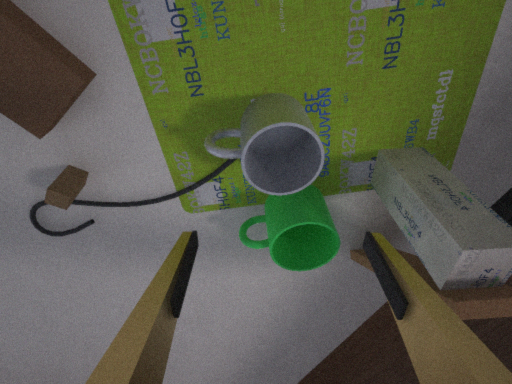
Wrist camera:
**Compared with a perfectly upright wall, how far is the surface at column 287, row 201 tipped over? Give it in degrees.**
around 0 deg

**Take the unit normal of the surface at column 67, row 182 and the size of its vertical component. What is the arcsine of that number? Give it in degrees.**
around 0 deg

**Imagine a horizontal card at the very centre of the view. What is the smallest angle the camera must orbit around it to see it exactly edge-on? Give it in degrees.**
around 54 deg

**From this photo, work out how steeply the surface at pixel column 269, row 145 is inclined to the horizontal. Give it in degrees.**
around 0 deg

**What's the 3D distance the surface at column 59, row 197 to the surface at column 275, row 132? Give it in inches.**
around 9.8 inches

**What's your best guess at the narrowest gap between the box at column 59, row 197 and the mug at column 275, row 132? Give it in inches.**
around 6.4 inches

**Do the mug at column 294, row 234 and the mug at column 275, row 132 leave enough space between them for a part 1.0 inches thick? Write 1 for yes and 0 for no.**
1

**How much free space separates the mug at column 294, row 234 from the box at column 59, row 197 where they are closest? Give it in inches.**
around 7.7 inches

